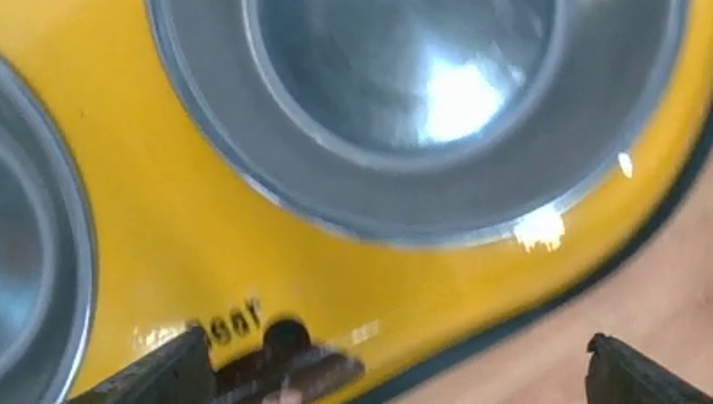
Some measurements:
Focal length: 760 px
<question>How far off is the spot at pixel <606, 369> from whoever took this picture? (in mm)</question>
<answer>132</answer>
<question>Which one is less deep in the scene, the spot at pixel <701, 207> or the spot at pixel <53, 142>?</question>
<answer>spot at pixel <53, 142></answer>
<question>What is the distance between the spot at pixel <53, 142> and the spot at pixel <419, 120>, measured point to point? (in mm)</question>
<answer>102</answer>
